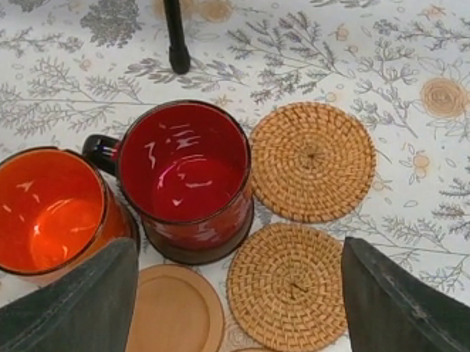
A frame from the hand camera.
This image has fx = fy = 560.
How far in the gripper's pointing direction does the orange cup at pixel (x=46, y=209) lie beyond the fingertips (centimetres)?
18 centimetres along the approach axis.
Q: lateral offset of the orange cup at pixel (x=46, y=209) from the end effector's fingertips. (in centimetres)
Approximately 15 centimetres left.
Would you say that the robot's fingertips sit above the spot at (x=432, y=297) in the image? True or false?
True.
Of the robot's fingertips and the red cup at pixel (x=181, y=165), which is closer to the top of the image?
The red cup at pixel (x=181, y=165) is closer to the top edge than the robot's fingertips.
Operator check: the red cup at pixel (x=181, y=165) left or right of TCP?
I'm going with left.
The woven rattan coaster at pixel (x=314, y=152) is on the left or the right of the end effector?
Right, no doubt.
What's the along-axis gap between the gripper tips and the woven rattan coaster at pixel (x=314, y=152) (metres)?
The woven rattan coaster at pixel (x=314, y=152) is 0.23 metres ahead.
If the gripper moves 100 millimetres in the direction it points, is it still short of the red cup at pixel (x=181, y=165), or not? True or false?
True.
